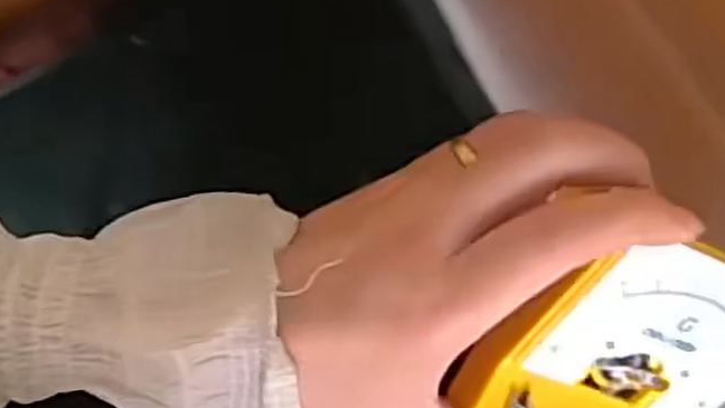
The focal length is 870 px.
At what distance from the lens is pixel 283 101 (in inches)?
35.37

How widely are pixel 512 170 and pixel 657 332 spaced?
7.9 centimetres

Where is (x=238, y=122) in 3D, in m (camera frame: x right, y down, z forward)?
(-0.130, -0.083, 0.902)

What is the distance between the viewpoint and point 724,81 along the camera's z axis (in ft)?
1.540

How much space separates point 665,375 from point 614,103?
0.736 ft

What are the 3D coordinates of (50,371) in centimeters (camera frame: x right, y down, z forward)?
(-10.4, 5.6, 27.8)

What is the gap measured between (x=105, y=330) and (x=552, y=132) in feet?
0.488

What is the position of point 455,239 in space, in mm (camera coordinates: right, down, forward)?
(26, 11, 255)

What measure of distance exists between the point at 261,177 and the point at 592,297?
66.5 centimetres

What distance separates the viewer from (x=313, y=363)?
0.885 ft

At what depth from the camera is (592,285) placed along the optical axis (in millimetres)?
275

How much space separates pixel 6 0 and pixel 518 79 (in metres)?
0.286

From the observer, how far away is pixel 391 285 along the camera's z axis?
0.850 feet

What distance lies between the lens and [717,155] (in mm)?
496

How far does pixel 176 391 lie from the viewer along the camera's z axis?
27.2 centimetres

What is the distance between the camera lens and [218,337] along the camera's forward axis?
263 mm

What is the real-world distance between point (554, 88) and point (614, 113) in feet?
0.122

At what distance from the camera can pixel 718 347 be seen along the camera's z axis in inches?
11.62
